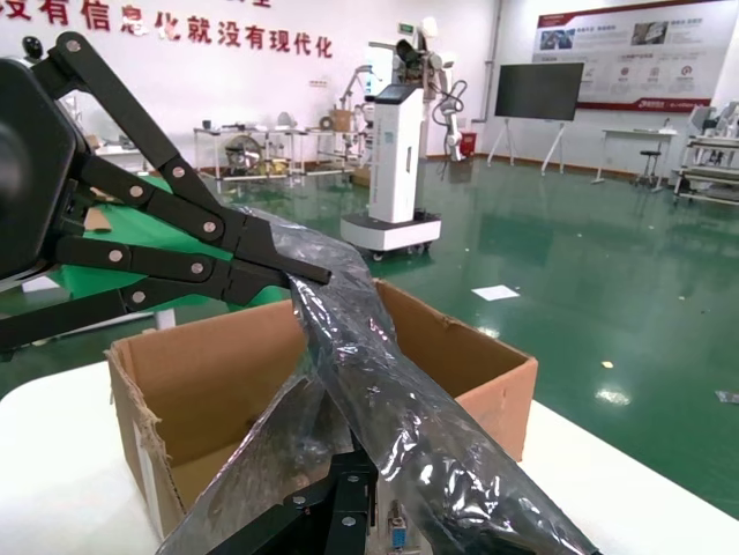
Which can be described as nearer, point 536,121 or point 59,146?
point 59,146

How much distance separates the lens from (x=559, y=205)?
4.961m

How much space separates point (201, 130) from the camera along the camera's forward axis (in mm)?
5110

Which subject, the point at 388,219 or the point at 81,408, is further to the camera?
the point at 388,219

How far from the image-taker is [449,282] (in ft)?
9.376

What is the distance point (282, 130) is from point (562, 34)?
152.51 inches

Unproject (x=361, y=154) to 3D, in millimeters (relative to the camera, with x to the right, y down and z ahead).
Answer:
(-125, -1578, 5675)

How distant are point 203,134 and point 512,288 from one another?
13.353 feet

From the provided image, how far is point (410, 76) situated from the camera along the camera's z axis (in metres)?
3.107

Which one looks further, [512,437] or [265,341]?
[265,341]

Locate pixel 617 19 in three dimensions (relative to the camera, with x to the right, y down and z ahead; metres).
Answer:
(2.976, -3.168, 5.426)

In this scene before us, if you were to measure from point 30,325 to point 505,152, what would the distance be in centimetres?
718.5

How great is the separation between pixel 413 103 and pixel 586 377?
78.74 inches

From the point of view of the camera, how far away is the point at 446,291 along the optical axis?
272.1 cm

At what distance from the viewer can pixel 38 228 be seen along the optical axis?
0.148 m

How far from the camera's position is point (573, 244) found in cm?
368.6

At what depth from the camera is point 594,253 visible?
11.432 ft

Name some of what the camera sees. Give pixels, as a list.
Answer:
- packaging (381, 383)
